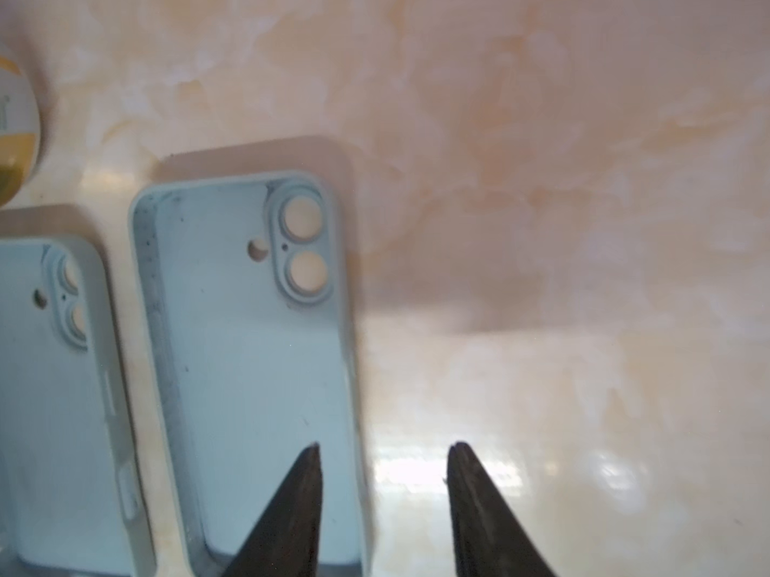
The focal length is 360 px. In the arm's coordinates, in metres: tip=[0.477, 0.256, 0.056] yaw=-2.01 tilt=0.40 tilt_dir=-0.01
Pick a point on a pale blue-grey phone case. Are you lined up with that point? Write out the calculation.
Pale blue-grey phone case: pixel (252, 342)
Where the gripper would land: (396, 397)
Gap right in the picture ≈ -0.052 m
Gap up in the picture ≈ 0.017 m
Picture right, in the arm's axes = (cos(yaw), sin(yaw)) = (cos(-2.01), sin(-2.01)) = (-0.425, -0.905)
Picture up, in the arm's axes = (-sin(yaw), cos(yaw)) = (0.905, -0.425)
Move = gap right * picture right + gap up * picture up = -0.052 * (-0.425, -0.905) + 0.017 * (0.905, -0.425) = (0.037, 0.040) m
Target = tip + move = (0.477, 0.256) + (0.037, 0.040) = (0.514, 0.296) m
Distance to move = sqrt(0.037^2 + 0.040^2) = 0.054 m
Lined up (within 0.02 m)? 0.054 >= 0.02, so no
